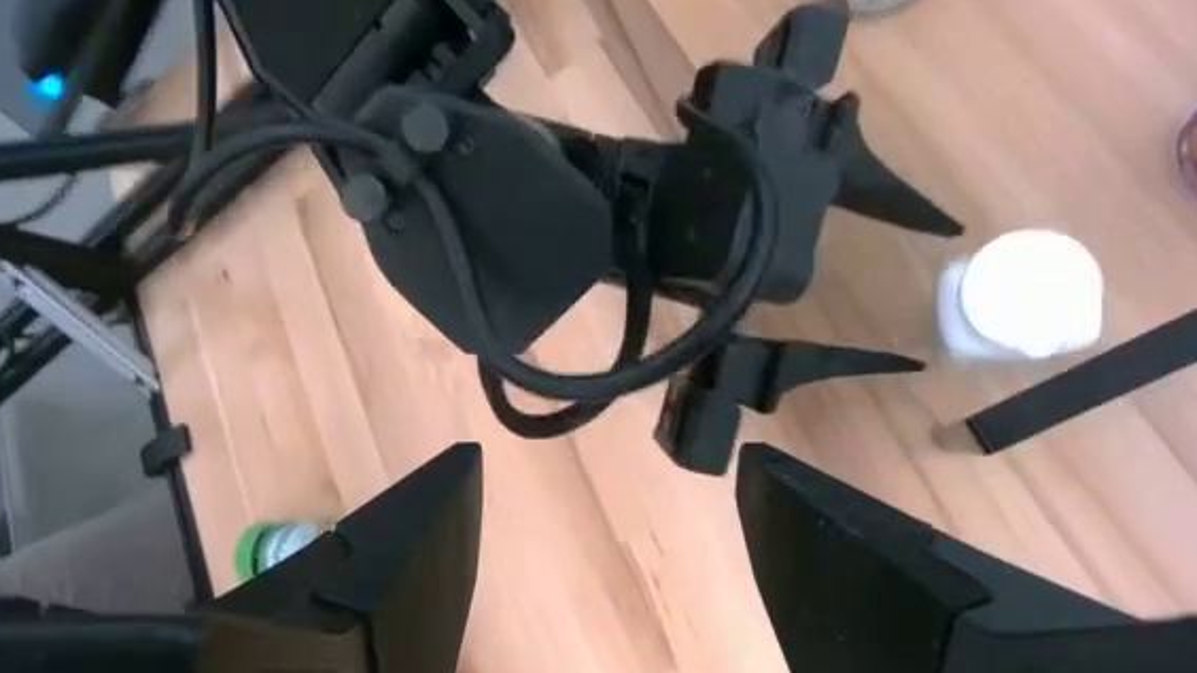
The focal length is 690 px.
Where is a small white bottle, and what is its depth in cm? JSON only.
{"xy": [1021, 291], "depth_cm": 22.6}
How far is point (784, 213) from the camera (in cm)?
20.4
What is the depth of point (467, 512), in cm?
9.2
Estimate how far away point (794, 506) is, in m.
0.085
